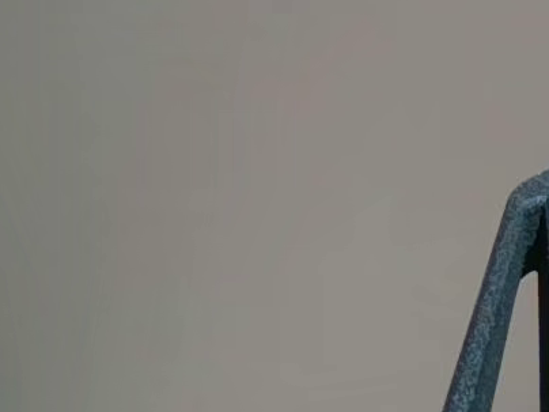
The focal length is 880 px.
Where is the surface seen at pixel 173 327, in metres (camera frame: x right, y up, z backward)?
(-0.077, -0.099, -0.751)

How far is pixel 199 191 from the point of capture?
0.682 meters

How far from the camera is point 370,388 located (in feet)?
2.651

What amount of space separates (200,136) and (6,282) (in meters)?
0.189

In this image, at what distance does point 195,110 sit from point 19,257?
17.7 cm

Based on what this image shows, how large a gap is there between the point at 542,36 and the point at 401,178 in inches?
6.09

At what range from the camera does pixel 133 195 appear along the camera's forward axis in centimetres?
68.0

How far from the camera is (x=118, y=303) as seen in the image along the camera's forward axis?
2.409 feet

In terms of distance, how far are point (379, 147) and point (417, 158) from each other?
1.25 inches

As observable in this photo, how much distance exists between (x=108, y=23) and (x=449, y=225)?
0.297 meters

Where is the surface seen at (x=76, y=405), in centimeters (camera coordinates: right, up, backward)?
(-15.9, -16.9, -78.8)

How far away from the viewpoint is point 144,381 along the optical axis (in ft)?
2.558

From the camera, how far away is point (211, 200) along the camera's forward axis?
0.687 meters

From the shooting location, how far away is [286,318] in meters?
0.754

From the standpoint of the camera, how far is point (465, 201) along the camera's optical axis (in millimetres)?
700

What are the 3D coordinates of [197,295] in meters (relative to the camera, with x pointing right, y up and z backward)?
(-0.056, -0.072, -0.735)

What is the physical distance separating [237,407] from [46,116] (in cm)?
31.0

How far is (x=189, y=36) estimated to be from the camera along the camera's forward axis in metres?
0.615
